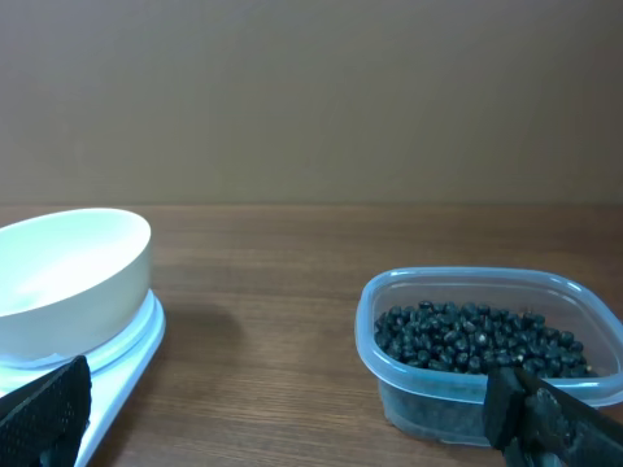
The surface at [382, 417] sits 30 centimetres from the camera.
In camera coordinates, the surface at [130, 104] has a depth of 59 centimetres.
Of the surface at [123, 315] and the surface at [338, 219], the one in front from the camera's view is the surface at [123, 315].
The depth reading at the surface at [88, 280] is 39 centimetres.
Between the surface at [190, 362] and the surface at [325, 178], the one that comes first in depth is the surface at [190, 362].
